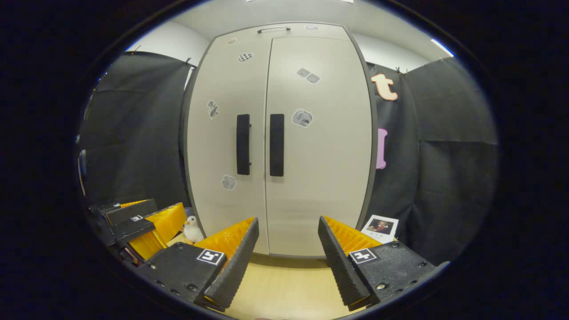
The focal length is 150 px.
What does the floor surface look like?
Light, wood-coloured surface
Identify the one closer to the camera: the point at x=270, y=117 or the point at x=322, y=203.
point at x=270, y=117
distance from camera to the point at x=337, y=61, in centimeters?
23.9
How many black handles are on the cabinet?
There are two black handles.
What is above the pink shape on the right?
A cream letter t
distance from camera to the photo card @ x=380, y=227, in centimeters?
48.9
